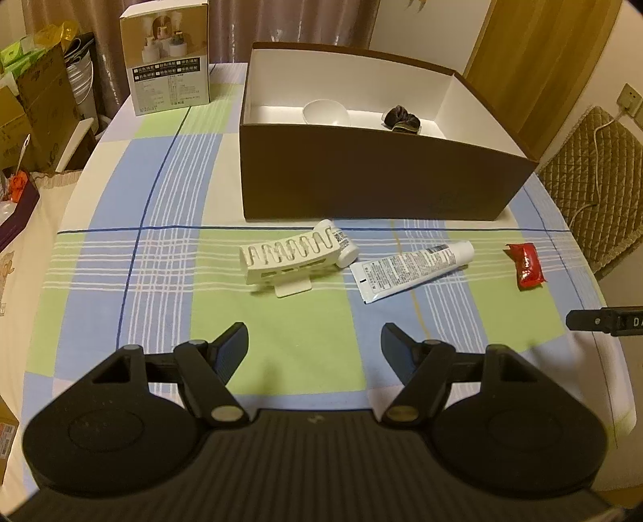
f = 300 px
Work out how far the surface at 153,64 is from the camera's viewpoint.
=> 336 millimeters
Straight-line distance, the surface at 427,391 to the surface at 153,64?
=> 502 millimeters
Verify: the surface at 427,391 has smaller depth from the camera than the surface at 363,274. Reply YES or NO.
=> YES
